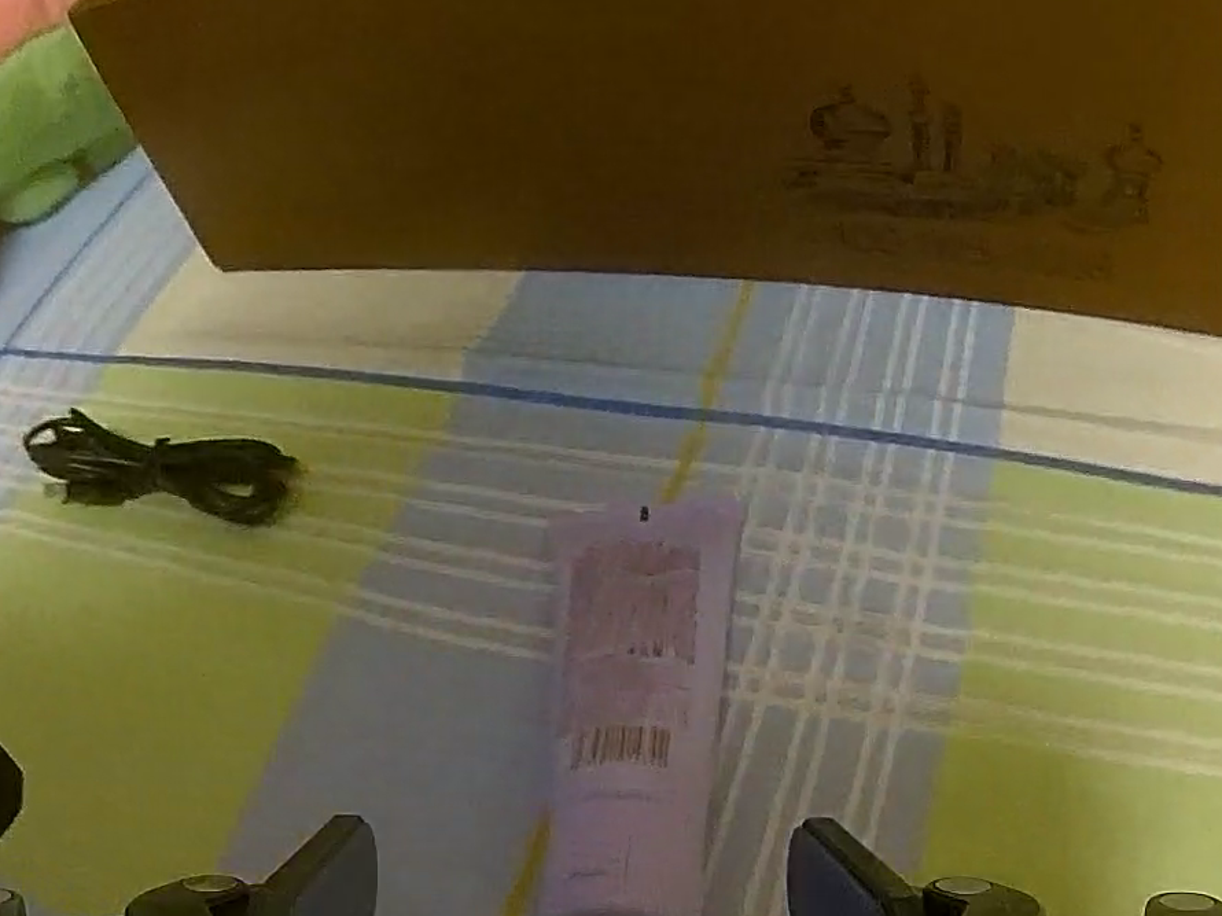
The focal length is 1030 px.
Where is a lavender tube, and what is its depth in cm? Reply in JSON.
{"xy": [641, 574], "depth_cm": 22.6}
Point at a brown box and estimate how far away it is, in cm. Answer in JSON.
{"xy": [901, 4], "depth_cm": 19.1}
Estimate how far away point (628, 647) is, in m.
0.208
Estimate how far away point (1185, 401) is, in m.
0.230
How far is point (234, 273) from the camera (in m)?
0.347
